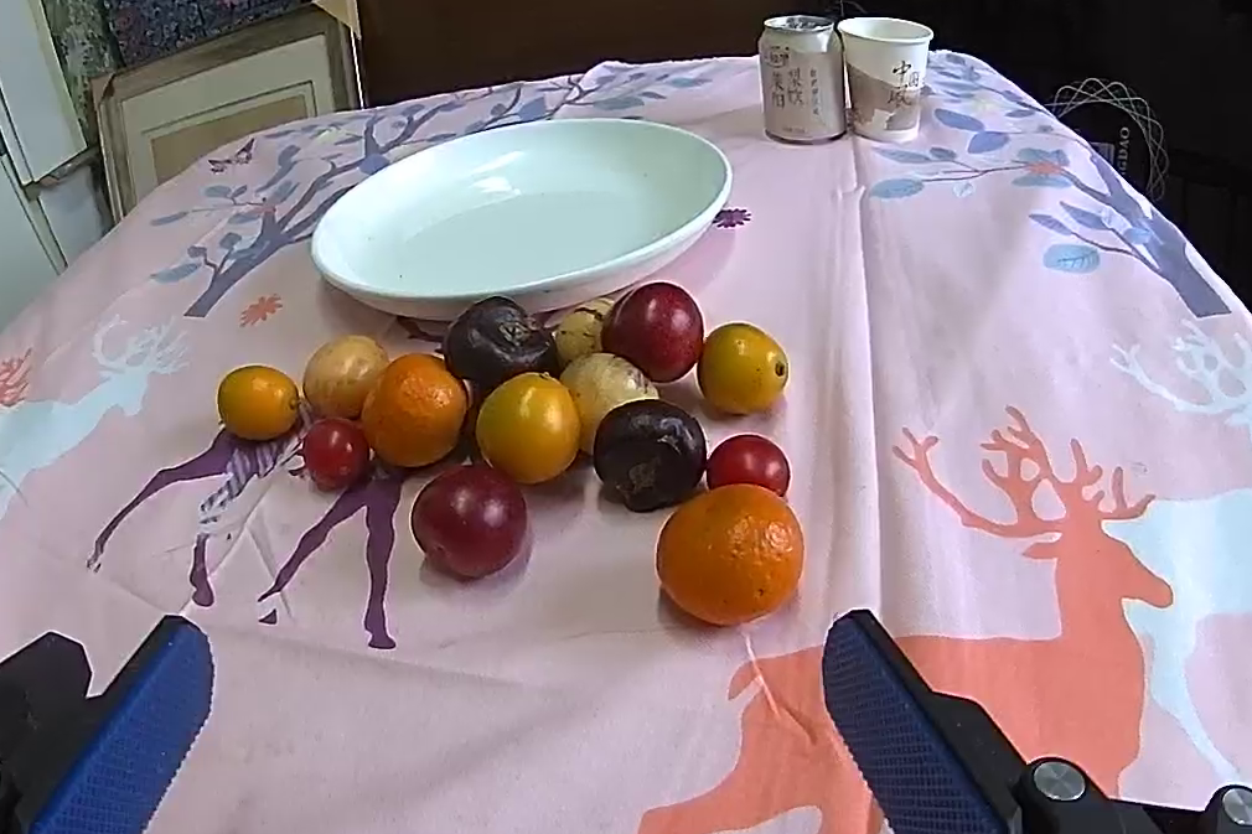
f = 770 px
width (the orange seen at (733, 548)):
0.045 m
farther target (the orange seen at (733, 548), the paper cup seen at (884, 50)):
the paper cup
